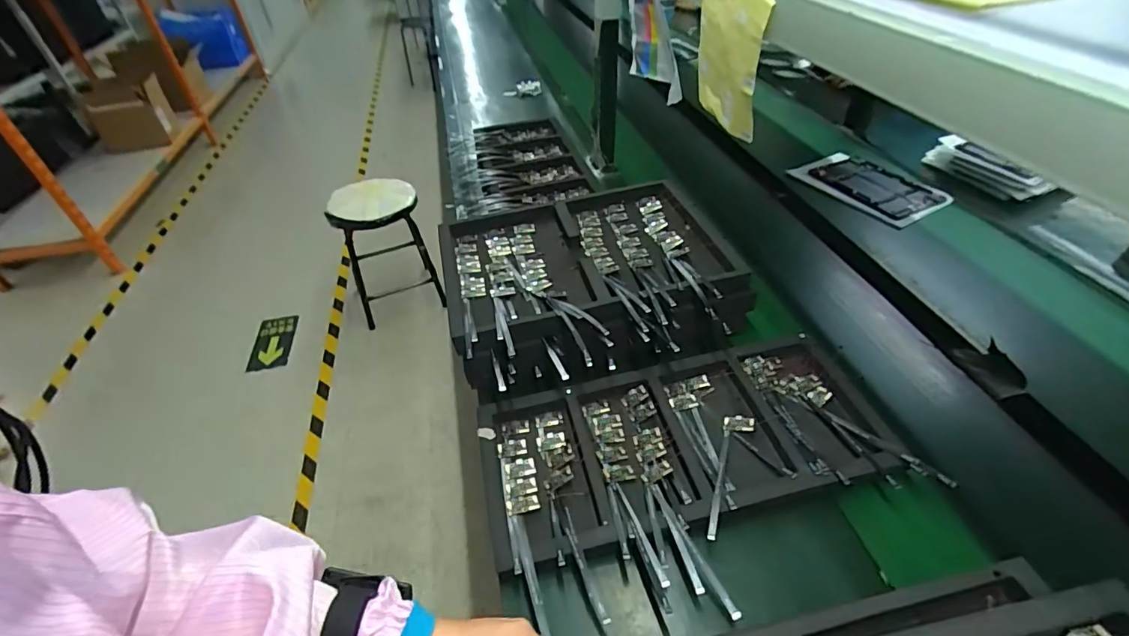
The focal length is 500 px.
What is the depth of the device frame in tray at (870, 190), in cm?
116.0
